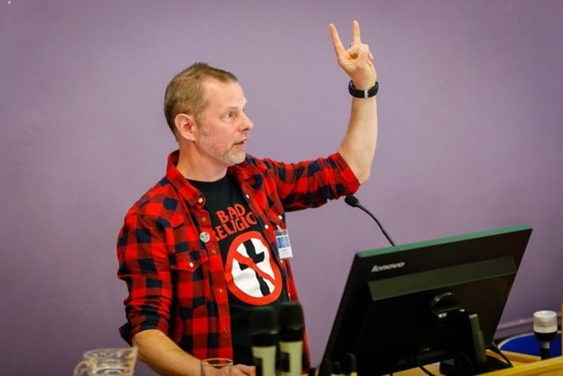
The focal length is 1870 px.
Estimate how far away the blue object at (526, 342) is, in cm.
484.4
